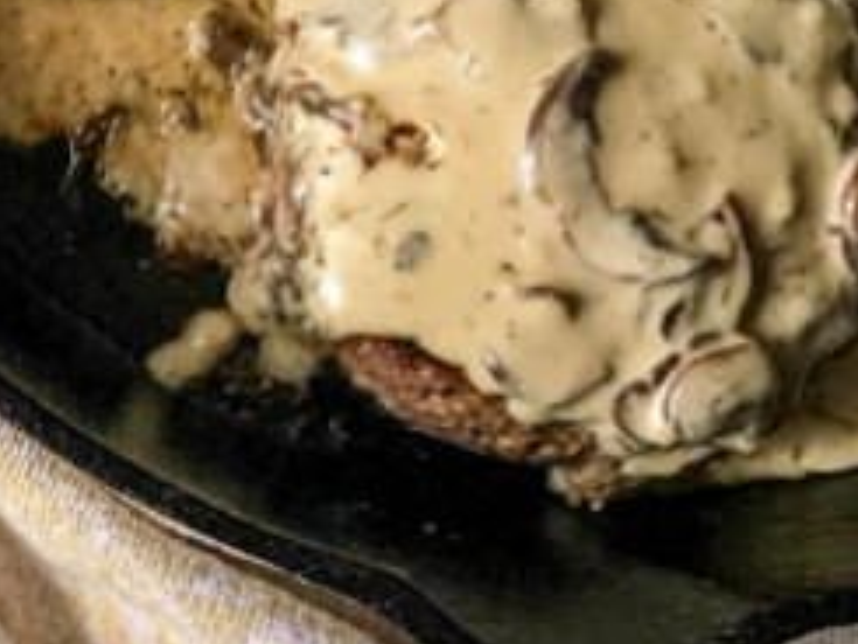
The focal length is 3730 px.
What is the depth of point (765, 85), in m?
0.61
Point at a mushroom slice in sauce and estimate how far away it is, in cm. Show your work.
Position in the image: (586, 187)
Edges: (548, 89), (653, 281)
Span in the image = √((653 − 548)² + (281 − 89)²) = 219 px
True span ≈ 3.5 cm
Distance = focal length × true span / span in the image = 3730 × 3.5 / 219 = 59.6 cm
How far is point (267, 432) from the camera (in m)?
0.66
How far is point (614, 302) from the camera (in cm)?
60.8
